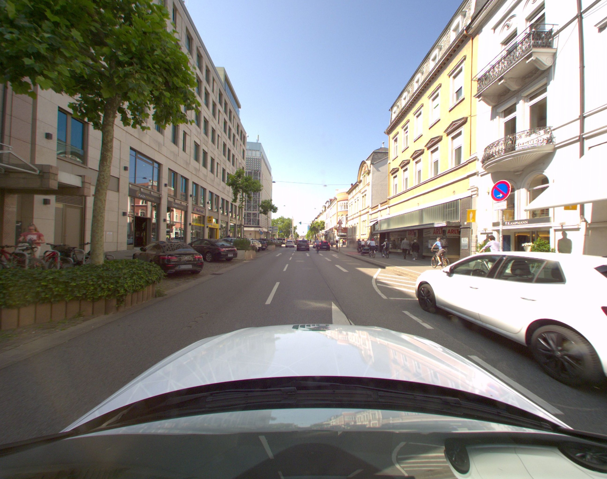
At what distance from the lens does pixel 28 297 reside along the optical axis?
3.99 metres

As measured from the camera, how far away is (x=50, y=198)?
1175 cm

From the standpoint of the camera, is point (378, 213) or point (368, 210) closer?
point (378, 213)

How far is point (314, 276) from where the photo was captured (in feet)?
31.0

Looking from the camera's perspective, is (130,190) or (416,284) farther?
(130,190)

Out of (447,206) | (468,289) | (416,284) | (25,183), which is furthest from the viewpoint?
(447,206)

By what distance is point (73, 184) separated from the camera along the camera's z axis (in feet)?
32.2

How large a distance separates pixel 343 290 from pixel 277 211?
97.9 feet

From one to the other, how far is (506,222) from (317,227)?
58.4 metres

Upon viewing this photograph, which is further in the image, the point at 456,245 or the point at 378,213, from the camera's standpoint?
the point at 378,213

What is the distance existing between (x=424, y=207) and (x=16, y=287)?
21.2 metres

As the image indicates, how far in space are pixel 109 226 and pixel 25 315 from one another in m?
14.4

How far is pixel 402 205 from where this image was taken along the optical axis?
23.5 metres

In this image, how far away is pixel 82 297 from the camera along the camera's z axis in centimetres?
447

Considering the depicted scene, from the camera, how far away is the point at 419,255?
776 inches

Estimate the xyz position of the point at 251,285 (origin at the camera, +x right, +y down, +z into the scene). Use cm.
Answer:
(-190, 160, 770)

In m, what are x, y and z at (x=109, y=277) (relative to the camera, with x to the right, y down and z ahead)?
(-4.18, 0.81, 4.79)

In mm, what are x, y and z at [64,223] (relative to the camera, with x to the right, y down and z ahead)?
(-13602, -834, 12692)

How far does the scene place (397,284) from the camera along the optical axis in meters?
8.22

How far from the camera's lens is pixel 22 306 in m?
4.04

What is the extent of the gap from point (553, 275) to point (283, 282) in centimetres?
672

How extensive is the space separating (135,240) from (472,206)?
33.5 meters

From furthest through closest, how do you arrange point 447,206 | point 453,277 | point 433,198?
point 433,198, point 447,206, point 453,277
